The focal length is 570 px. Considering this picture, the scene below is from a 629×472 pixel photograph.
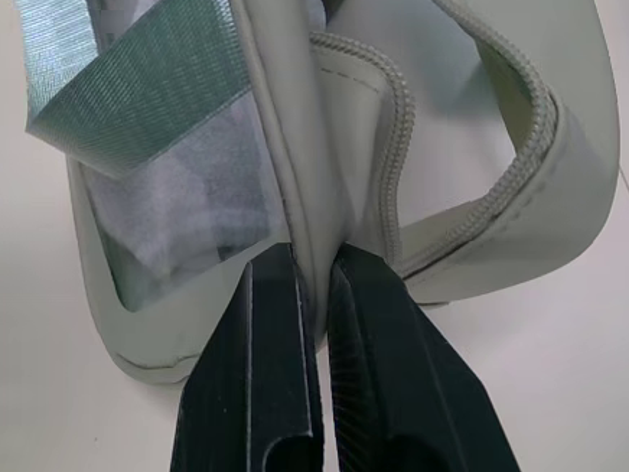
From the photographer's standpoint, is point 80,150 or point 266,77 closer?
point 266,77

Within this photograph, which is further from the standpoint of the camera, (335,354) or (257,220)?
(257,220)

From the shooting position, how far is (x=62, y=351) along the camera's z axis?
0.649 ft

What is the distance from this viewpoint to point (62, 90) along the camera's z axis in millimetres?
112

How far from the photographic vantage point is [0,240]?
19.6cm

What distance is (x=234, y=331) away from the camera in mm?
71

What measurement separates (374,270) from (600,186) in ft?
0.170

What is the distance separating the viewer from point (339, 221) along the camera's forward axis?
0.090 m

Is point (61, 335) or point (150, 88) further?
point (61, 335)

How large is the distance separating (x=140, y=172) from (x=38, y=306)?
89 millimetres

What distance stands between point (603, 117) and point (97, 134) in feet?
0.334

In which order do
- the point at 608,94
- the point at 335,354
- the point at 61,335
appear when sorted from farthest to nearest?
the point at 61,335 > the point at 608,94 > the point at 335,354

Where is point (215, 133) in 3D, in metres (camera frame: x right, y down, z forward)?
(-0.023, -0.024, 0.133)

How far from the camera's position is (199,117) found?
115 millimetres

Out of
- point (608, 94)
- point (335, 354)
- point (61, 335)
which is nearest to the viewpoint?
point (335, 354)

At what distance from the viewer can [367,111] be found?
0.100 metres

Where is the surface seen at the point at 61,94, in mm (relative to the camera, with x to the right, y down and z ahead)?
(-53, -29, 113)

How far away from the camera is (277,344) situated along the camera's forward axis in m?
0.068

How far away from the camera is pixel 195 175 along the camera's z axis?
0.137m

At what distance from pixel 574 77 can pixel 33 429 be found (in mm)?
190

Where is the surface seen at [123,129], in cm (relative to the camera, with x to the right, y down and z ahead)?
(-4.2, -2.3, 12.0)

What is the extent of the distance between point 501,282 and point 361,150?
44 mm

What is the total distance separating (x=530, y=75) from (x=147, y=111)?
0.071 m
